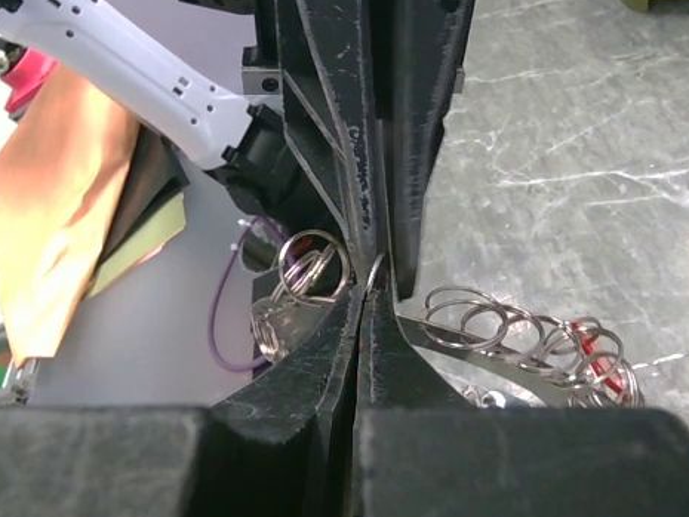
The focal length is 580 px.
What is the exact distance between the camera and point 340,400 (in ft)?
0.270

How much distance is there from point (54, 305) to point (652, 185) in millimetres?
732

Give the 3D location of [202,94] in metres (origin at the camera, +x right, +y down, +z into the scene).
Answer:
(-0.121, -0.141, 0.499)

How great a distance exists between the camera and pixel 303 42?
174 mm

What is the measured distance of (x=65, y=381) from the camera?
0.762 metres

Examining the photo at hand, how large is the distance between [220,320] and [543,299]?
355 millimetres

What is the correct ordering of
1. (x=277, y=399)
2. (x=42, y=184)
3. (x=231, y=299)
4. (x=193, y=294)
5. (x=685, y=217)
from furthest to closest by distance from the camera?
(x=42, y=184)
(x=193, y=294)
(x=231, y=299)
(x=685, y=217)
(x=277, y=399)

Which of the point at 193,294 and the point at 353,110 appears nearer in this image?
the point at 353,110

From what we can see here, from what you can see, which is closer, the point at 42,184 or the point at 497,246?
the point at 497,246

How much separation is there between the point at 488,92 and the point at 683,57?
0.606ft

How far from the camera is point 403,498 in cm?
3.1

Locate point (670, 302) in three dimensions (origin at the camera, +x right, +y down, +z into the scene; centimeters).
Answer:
(22.9, 3.1, 39.5)

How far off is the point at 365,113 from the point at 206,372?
0.521 metres

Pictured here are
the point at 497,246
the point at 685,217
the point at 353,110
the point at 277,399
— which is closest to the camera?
the point at 277,399

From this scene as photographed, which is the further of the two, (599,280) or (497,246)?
(497,246)

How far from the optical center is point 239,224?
710 millimetres

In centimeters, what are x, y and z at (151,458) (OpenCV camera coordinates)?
(-1.1, 1.1, 3.4)

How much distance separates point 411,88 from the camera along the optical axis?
14.8 cm

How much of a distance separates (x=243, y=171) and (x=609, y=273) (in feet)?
1.042

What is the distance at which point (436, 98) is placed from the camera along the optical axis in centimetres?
15.1

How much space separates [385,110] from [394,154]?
0.012 m

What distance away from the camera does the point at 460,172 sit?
561 millimetres

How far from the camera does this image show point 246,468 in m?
0.045
